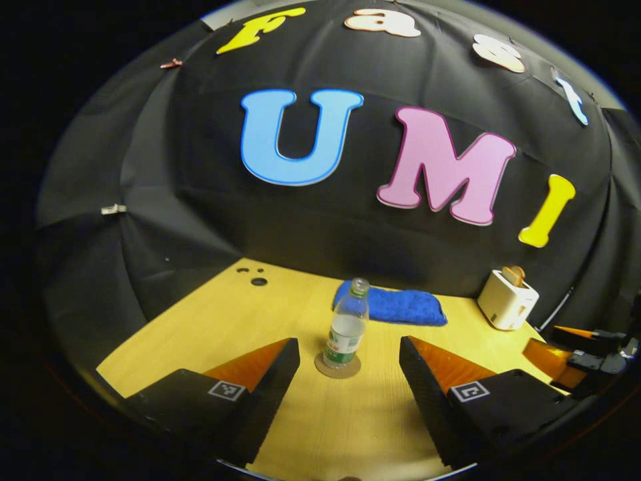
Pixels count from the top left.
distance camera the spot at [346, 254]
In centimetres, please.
65.6 cm
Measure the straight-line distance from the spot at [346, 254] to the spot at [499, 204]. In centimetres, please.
51.2 cm
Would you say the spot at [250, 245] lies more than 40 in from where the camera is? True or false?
False
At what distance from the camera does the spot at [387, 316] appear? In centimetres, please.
54.6 cm
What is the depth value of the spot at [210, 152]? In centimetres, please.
57.7 cm
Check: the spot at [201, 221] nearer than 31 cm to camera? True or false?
False
